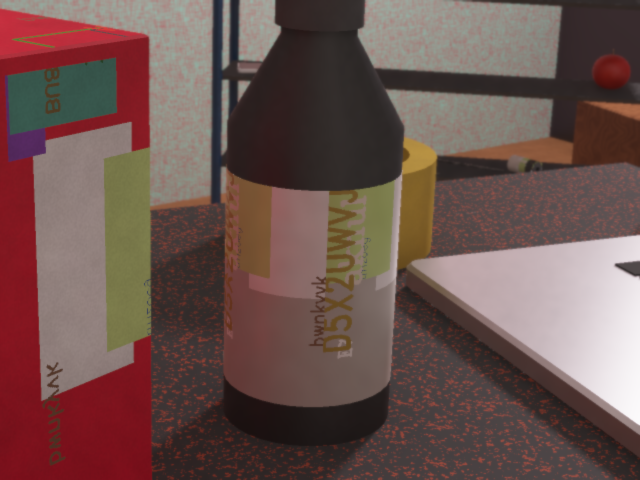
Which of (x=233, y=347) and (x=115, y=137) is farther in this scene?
(x=233, y=347)

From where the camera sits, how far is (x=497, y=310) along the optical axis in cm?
54.2

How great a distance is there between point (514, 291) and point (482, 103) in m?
3.66

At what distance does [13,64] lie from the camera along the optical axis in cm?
31.2

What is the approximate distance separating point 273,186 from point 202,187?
3.16 meters

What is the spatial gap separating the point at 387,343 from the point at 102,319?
12.8cm

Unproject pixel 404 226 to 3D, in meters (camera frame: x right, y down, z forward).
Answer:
(0.041, -0.007, 0.618)

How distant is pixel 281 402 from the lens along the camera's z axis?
0.44 meters

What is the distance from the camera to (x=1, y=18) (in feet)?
1.19

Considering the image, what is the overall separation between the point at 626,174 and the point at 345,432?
42.2 cm

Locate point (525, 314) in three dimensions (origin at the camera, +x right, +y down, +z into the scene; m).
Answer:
(0.086, 0.031, 0.539)

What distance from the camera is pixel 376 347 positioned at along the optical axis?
1.460 feet

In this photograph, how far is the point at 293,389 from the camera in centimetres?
43.8

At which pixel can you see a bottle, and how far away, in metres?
(311, 235), 0.420 metres

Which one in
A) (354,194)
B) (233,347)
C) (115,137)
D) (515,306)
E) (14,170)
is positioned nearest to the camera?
(14,170)

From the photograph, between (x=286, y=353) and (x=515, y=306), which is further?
(x=515, y=306)

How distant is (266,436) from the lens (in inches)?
17.59

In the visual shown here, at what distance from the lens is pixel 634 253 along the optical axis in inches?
24.46
